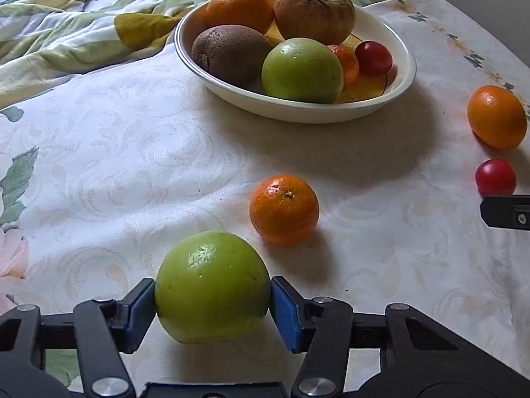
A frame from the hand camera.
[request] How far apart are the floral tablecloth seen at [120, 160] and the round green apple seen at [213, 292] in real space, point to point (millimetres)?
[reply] Approximately 137 mm.
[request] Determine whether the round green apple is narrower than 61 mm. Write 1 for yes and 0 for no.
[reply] 1
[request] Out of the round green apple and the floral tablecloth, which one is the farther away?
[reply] The floral tablecloth.
